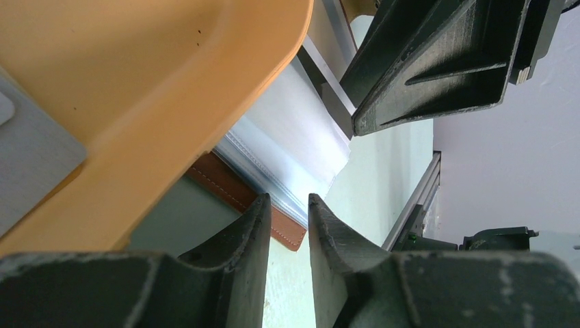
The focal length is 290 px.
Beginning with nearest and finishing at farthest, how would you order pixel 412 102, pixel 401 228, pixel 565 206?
1. pixel 412 102
2. pixel 401 228
3. pixel 565 206

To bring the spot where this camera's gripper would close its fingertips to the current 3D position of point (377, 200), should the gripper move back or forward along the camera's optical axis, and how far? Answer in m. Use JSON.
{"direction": "forward", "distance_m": 0.161}

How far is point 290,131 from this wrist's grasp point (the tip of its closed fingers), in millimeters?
35

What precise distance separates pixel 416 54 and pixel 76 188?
14.5 cm

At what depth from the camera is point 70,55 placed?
0.256ft

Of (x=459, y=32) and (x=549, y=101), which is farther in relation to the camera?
(x=549, y=101)

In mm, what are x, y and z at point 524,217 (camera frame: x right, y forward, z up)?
(469, 585, -106)

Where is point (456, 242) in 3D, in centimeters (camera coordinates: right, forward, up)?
(38.7, 68.4, -18.1)

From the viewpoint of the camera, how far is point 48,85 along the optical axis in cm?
7.4

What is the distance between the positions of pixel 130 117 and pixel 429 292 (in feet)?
0.303

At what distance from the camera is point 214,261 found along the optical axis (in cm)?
6.9

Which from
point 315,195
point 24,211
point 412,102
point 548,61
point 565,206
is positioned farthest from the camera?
point 565,206

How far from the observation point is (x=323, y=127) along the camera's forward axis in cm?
17.7

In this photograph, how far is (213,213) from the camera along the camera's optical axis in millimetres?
127

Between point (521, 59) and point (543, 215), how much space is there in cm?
57.3

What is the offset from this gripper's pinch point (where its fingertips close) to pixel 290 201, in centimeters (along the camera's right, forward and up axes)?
(0.1, 1.1, -0.2)

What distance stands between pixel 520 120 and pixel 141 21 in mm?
642

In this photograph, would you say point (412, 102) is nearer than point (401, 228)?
Yes

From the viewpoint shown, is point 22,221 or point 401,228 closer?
point 22,221

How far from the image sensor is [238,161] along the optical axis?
128 mm

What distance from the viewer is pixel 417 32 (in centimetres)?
14.3

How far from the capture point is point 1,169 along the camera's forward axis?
64mm

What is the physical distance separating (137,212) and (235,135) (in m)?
0.065

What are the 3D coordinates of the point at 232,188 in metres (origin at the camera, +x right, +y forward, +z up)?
(-0.026, 0.131, -0.010)

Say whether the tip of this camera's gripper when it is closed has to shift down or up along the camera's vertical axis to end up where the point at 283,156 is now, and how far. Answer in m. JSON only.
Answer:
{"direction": "up", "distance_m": 0.022}

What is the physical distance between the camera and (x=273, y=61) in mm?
87
